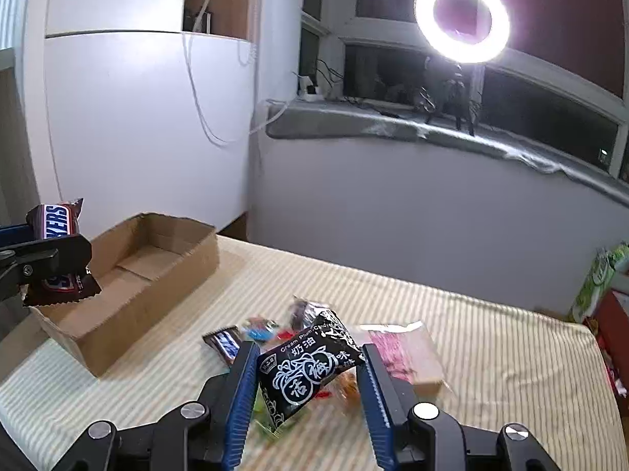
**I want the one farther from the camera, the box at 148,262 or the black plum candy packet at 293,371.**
box

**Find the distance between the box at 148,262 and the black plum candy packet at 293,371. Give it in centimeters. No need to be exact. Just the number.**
41

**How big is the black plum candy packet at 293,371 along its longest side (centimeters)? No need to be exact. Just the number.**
4

